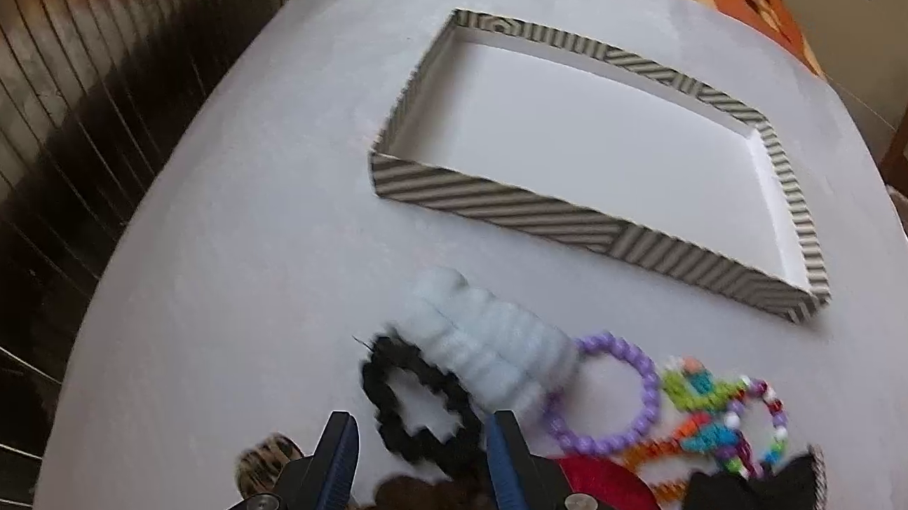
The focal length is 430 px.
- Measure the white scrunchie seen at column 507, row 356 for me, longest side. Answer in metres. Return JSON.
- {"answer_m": 0.076}
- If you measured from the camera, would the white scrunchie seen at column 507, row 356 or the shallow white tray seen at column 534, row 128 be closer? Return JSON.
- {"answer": "white scrunchie"}
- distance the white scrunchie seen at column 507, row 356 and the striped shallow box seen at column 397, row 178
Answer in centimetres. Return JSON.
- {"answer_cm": 12.5}
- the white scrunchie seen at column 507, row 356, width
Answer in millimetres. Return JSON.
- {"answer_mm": 41}
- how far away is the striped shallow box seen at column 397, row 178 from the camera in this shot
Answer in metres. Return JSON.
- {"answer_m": 0.241}
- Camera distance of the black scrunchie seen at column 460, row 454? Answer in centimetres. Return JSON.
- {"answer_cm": 16.6}
